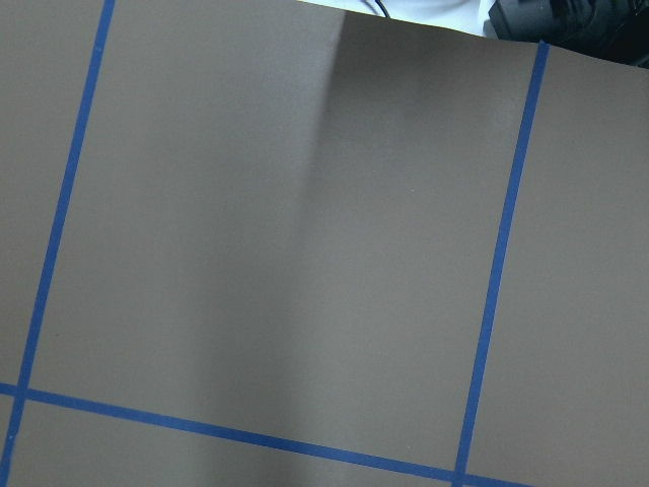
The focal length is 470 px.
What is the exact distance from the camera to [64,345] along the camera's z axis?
1.389 feet

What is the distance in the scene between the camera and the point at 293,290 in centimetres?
42.6

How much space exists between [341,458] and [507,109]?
35.3cm

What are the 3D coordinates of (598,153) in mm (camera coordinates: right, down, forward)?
(253, -81, 432)

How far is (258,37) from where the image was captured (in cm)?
43.3

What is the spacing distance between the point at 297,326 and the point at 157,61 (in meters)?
0.276

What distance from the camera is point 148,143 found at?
1.409ft

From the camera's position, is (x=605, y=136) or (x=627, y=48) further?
(x=627, y=48)

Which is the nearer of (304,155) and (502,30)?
(304,155)

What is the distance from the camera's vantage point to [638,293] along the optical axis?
0.427 m

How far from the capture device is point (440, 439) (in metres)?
0.422

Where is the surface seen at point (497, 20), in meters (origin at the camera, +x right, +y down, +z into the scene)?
(0.187, -0.240, 0.507)

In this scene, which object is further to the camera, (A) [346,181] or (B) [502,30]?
(B) [502,30]

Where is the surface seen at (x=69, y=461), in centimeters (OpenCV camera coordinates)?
(-23.0, 19.8, 42.0)

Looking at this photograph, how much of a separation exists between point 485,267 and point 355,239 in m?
0.121

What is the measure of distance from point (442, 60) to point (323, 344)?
11.17 inches

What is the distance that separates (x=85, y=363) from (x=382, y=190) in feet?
1.025

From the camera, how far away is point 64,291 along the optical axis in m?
0.425

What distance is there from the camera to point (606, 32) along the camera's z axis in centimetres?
47.1

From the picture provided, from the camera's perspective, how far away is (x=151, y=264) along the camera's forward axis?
0.426m
